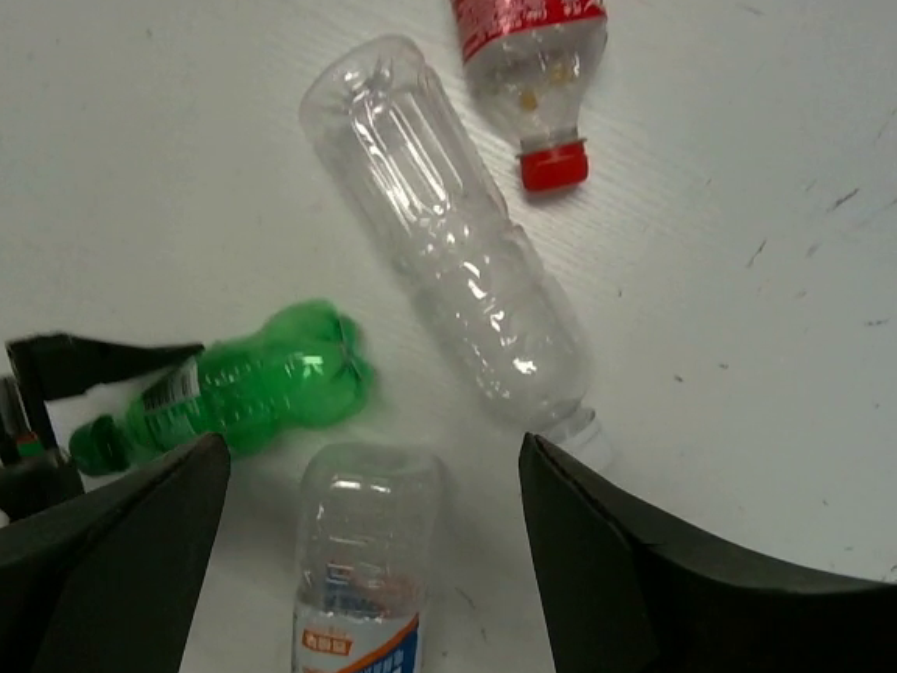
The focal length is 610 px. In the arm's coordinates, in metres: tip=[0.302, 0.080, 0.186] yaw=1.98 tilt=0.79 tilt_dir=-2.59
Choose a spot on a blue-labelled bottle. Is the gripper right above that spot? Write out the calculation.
Blue-labelled bottle: pixel (360, 619)
Spot straight below the gripper: (435, 374)
Offset right in the image ≈ -0.026 m
Offset up in the image ≈ -0.106 m
Image right, in the arm's axes = (cos(yaw), sin(yaw)) = (cos(1.98), sin(1.98)) = (-0.398, 0.917)
Image up, in the arm's axes = (-sin(yaw), cos(yaw)) = (-0.917, -0.398)
Move = offset right × image right + offset up × image up = -0.026 × (-0.398, 0.917) + (-0.106) × (-0.917, -0.398) = (0.108, 0.018) m
Goal = tip + move = (0.302, 0.080) + (0.108, 0.018) = (0.410, 0.098) m
Length of the move = √(0.108² + 0.018²) = 0.109 m
Lined up (within 0.02 m)? 0.109 ≥ 0.02, so no
